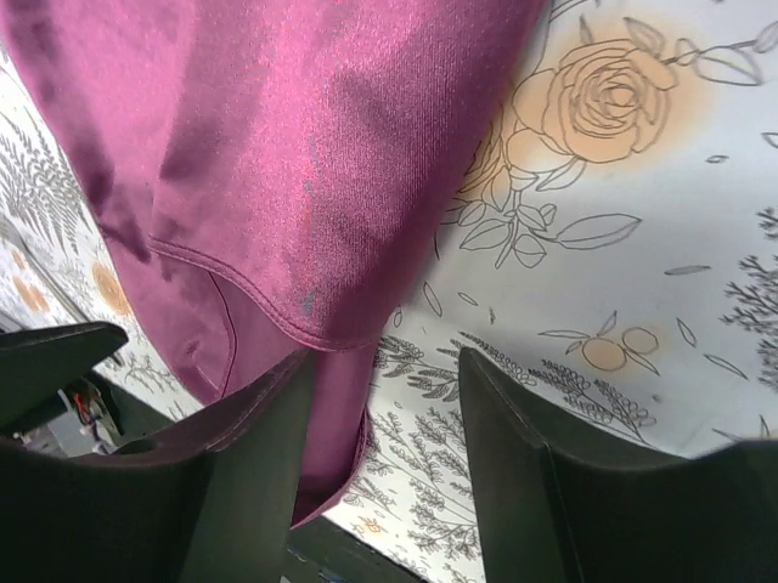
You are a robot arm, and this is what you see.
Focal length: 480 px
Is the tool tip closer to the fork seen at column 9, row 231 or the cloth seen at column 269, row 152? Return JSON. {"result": "cloth"}
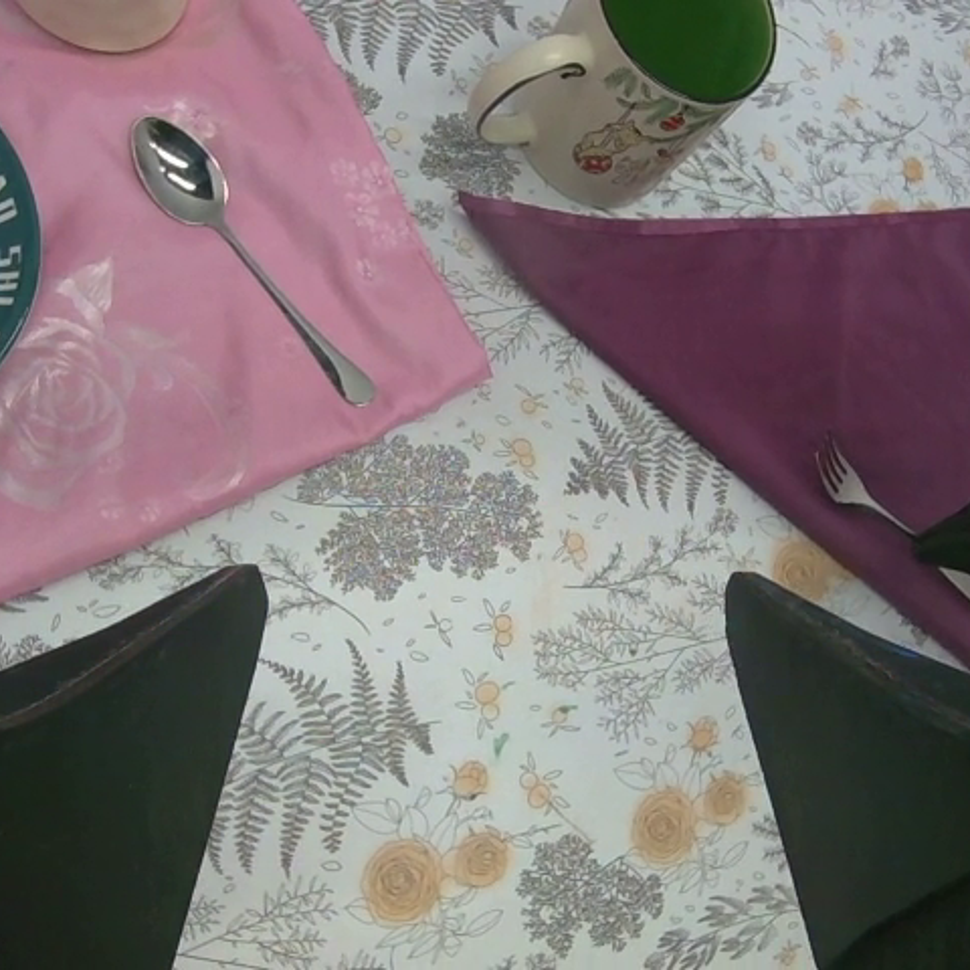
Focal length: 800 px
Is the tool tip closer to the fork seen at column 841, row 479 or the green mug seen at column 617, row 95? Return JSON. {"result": "green mug"}
